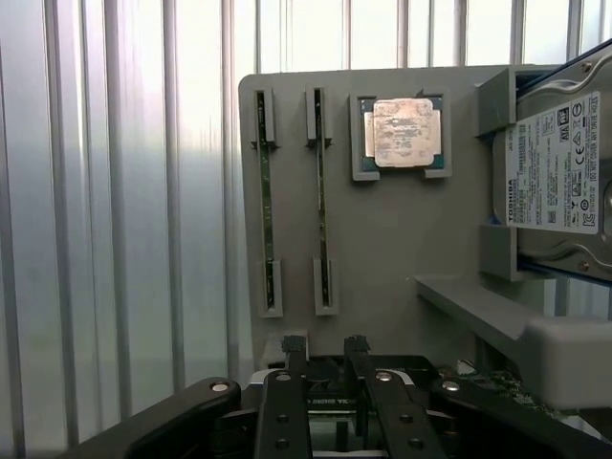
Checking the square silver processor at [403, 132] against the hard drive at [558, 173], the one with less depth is the hard drive.
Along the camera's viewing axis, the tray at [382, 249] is twenty-six centimetres out.
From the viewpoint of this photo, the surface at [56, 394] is twenty-seven centimetres away.
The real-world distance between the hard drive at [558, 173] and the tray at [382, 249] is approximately eleven centimetres.
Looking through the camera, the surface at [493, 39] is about twenty-six centimetres away.
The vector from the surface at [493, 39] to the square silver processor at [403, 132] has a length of ten centimetres.
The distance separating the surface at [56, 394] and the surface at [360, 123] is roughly twenty-nine centimetres.
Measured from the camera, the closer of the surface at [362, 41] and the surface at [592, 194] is the surface at [592, 194].
